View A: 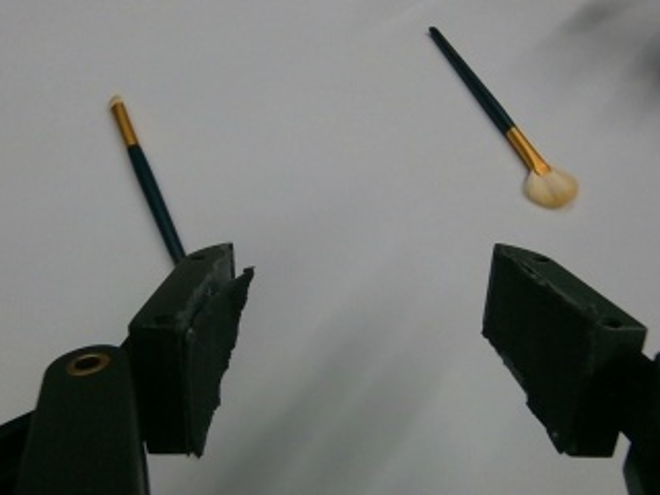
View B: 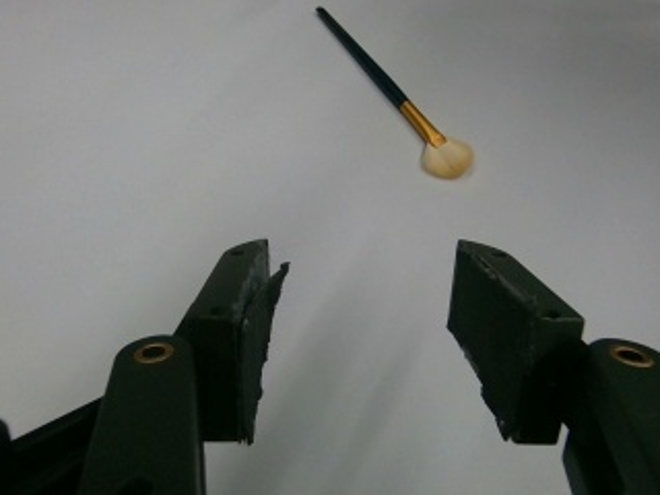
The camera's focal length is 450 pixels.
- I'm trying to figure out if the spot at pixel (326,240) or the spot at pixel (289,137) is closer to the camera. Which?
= spot at pixel (326,240)
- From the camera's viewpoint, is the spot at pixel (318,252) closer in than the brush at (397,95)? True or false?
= true
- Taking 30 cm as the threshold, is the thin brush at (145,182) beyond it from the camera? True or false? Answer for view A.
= false
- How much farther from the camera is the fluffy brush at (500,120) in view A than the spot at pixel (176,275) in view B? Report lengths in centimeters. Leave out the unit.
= 7.0
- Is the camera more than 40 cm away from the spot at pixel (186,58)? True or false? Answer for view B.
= false
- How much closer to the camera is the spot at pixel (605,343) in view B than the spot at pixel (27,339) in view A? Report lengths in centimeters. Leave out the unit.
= 10.0
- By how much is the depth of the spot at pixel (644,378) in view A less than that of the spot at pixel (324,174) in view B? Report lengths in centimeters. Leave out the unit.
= 16.3
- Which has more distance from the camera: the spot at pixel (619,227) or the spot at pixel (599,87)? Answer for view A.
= spot at pixel (599,87)
